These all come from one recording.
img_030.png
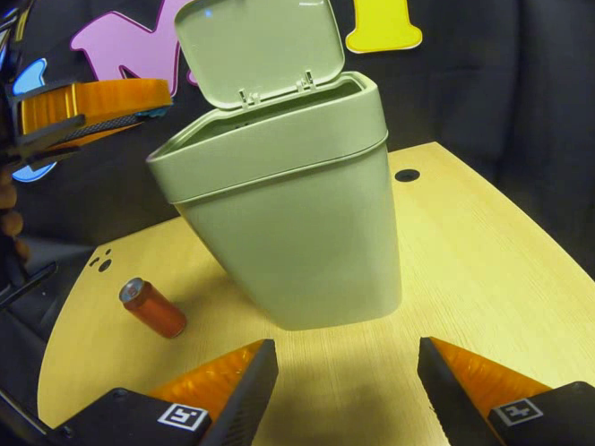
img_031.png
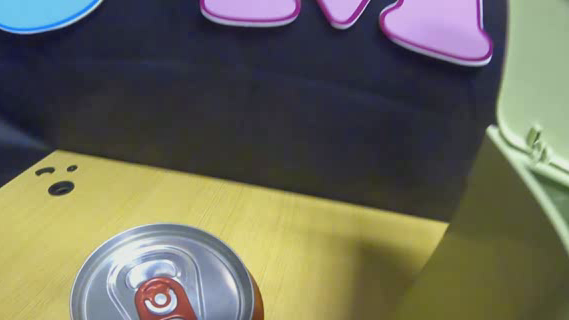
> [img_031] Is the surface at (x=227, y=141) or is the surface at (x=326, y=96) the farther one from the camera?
the surface at (x=227, y=141)
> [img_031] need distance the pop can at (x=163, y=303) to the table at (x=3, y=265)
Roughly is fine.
458 mm
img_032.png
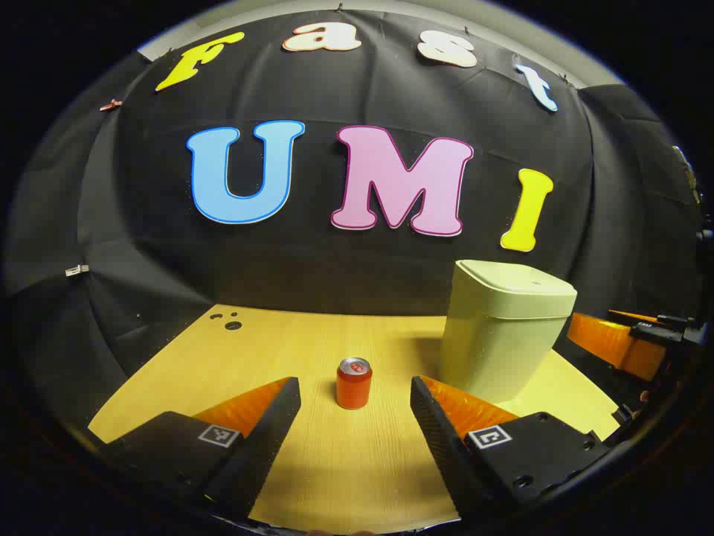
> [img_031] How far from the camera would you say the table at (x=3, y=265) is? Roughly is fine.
317 mm
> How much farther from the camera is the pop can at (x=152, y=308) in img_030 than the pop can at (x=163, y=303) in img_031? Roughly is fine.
298 mm
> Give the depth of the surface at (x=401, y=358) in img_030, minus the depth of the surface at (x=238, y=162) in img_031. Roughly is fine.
-278 mm
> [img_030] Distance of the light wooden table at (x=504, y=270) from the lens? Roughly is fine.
305 mm
